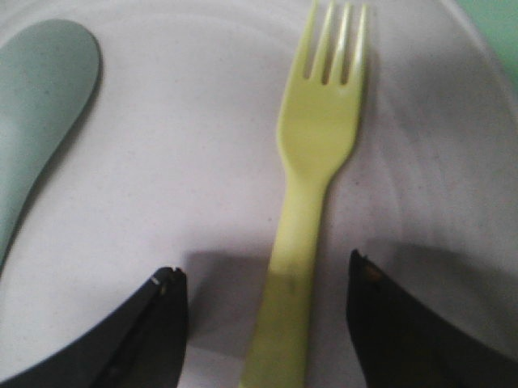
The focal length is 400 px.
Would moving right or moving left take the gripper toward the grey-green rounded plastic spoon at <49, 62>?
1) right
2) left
2

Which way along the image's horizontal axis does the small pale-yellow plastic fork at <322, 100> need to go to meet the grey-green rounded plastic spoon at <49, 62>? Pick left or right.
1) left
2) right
1

